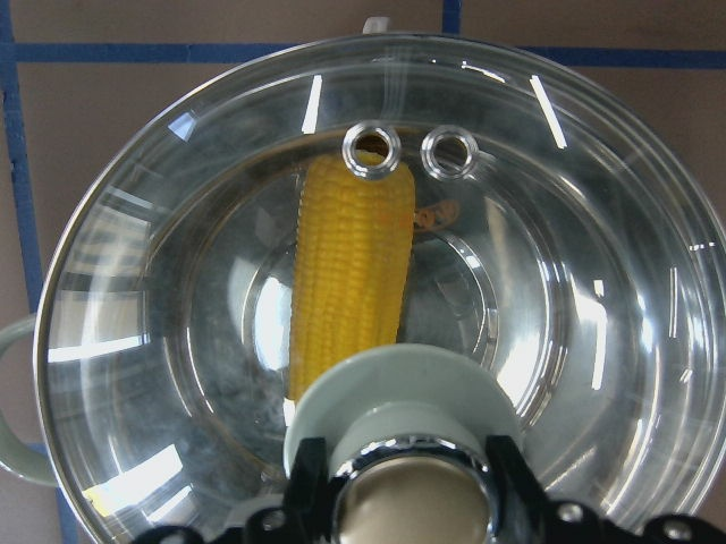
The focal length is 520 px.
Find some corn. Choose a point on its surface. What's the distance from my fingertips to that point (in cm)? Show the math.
Where the fingertips would meet: pixel (405, 465), depth: about 16.0 cm
Corn: pixel (354, 221), depth: about 21.2 cm
Forward = object depth - fingertip depth = 21.2 - 16.0 = 5.2 cm
Right of the fingertips: about -1.7 cm
Down from the fingertips: about -7.9 cm
Total distance = sqrt(forward^2 + right^2 + down^2) = sqrt(5.2^2 + (-1.7)^2 + (-7.9)^2) = 9.6 cm
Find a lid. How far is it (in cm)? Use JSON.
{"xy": [565, 263], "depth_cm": 24.4}
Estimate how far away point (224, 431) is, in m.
0.254
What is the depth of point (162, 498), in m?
0.206
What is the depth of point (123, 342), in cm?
19.1
